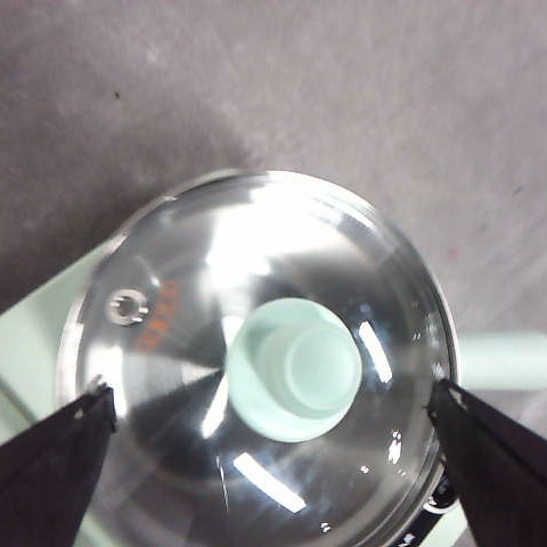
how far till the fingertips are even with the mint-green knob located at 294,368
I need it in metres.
0.031

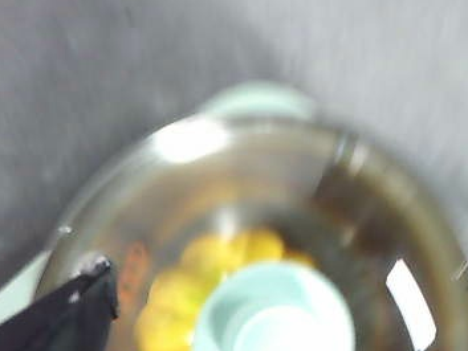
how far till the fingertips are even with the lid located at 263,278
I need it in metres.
0.055

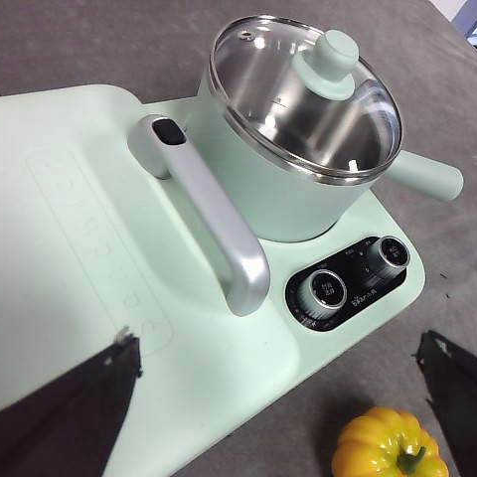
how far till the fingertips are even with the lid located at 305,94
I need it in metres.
0.226

